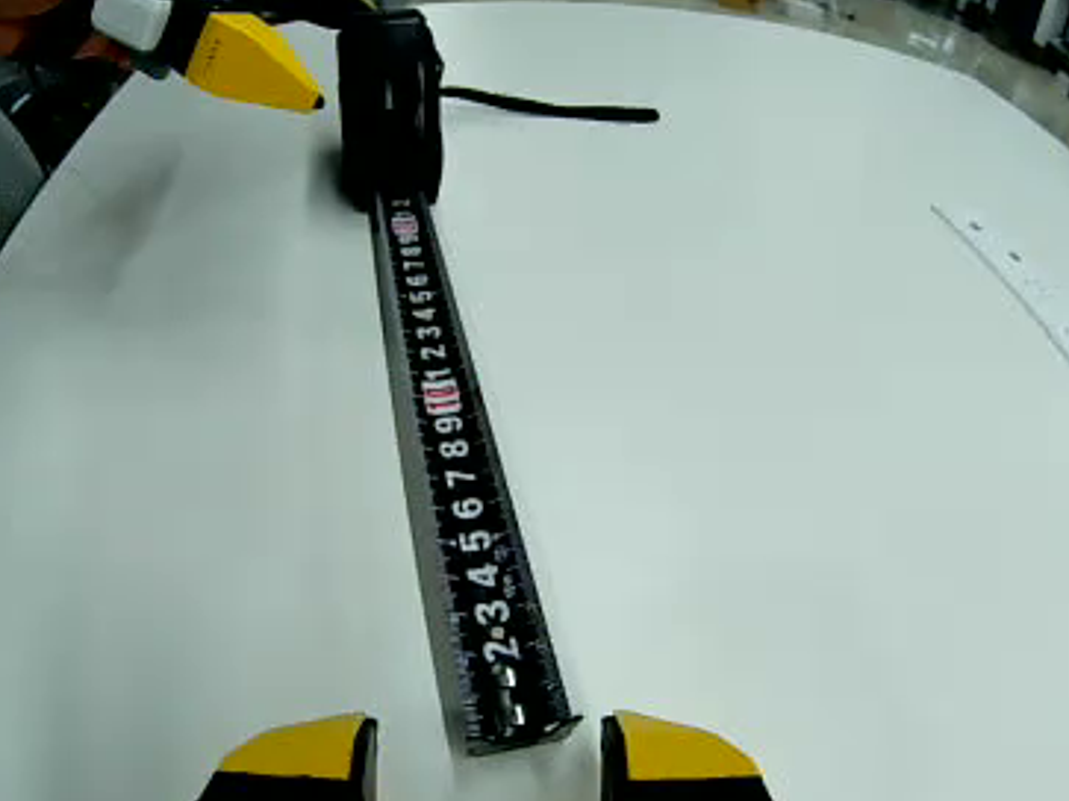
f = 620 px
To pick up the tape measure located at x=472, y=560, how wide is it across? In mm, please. I'd say 27 mm.
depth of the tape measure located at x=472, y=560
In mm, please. That's 150 mm.
